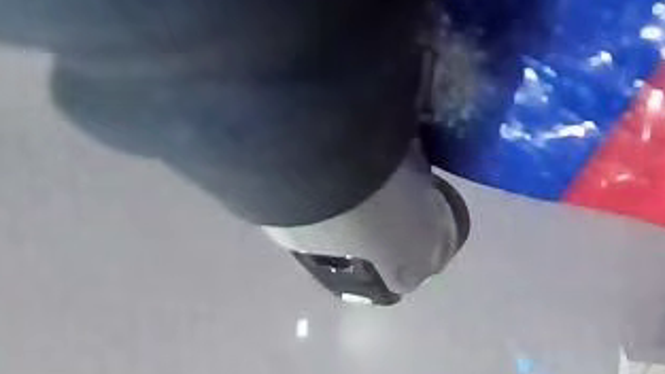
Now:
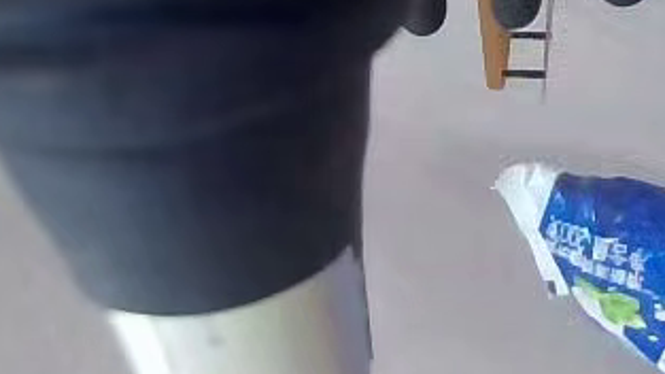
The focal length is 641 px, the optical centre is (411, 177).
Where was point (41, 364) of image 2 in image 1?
[69, 279]
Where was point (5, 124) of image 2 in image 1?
on the gripper
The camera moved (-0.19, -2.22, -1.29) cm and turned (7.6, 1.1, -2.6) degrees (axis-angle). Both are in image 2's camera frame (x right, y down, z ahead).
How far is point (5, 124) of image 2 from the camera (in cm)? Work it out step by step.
Match in image 1: it moves with the camera, so can't triangulate
Depth ≈ 4.8 cm
